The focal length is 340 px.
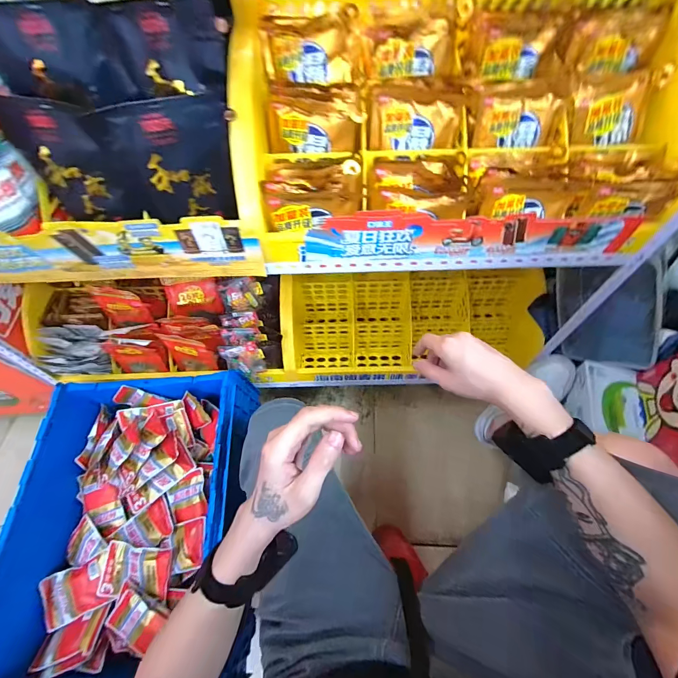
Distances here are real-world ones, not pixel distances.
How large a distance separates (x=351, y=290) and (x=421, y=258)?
15.44 inches

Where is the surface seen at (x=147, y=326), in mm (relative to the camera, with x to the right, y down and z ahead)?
(-482, -31, 852)

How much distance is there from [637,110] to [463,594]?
0.766m

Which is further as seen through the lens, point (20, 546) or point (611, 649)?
point (20, 546)

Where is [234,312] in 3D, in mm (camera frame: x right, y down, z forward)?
(-261, -65, 843)

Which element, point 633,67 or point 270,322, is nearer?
point 633,67

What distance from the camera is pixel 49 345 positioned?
0.800 meters

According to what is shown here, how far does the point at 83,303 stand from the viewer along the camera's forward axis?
0.930m

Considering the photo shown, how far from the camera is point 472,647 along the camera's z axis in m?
0.405

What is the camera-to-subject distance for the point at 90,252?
0.509m

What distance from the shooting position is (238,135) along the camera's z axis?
45.1cm

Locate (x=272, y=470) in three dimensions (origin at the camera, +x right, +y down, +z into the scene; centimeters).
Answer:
(-6.0, 11.8, 30.5)

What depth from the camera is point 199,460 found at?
0.818 m

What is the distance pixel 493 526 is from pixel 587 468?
8.18 inches

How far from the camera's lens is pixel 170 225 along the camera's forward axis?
1.563ft

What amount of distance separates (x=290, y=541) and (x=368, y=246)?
0.419m

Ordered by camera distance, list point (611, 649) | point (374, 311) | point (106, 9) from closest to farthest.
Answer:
point (611, 649), point (106, 9), point (374, 311)

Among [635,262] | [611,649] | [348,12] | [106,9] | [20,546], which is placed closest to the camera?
[611,649]

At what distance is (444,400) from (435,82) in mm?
851

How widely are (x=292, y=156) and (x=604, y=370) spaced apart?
0.795 m

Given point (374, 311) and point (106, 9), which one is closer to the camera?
point (106, 9)

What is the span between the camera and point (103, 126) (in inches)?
16.10

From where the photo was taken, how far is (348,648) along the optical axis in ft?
1.391
